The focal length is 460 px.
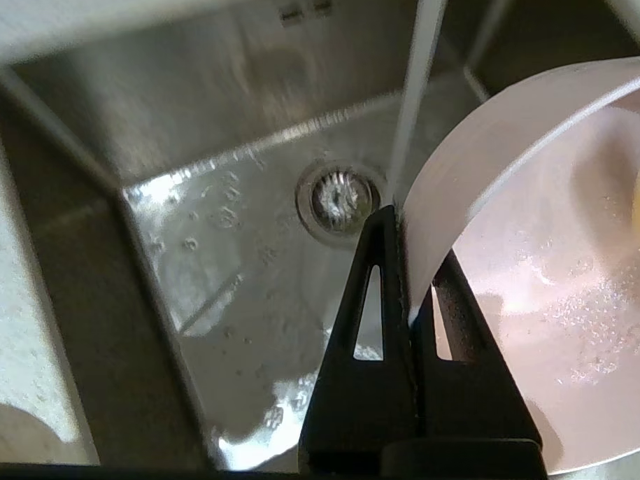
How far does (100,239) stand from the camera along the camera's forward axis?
0.429 m

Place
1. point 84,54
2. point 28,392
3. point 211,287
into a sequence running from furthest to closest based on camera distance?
point 211,287
point 84,54
point 28,392

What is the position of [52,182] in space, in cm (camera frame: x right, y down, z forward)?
(-20.9, -4.5, 37.4)

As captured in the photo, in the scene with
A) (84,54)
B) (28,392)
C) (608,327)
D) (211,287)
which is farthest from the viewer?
(211,287)

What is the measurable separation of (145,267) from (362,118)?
1.036 ft

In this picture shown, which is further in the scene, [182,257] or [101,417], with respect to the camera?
[182,257]

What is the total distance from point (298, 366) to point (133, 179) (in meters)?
0.277

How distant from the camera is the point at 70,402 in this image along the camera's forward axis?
0.904ft

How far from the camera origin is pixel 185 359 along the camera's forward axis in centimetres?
48.1

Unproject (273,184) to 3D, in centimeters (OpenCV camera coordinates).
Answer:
(-5.4, -6.6, 55.3)

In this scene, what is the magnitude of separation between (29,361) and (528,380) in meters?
0.277

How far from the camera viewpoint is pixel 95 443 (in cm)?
27.0

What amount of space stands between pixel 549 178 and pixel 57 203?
35.4cm

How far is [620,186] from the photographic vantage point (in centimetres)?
15.3

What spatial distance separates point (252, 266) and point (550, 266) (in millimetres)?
385

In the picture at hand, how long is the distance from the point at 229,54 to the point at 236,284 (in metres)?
0.235

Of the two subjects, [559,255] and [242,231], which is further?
[242,231]

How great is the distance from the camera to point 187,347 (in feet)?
1.595

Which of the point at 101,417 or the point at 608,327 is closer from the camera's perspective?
the point at 608,327

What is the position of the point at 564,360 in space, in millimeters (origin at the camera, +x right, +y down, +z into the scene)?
(92, 45, 163)

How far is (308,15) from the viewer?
422 mm

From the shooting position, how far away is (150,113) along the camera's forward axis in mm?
450

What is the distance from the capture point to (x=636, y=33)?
1.220ft
